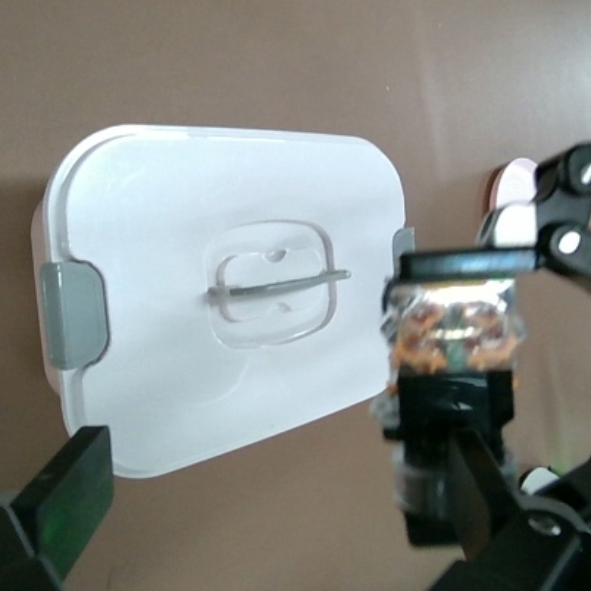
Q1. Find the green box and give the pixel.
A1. No green box in this image

Q2. Up or down relative to the camera picture to get the arm pointing at the snack package @ 457,334?
A2. Up

Q3. Point to the box.
A3. 178,224

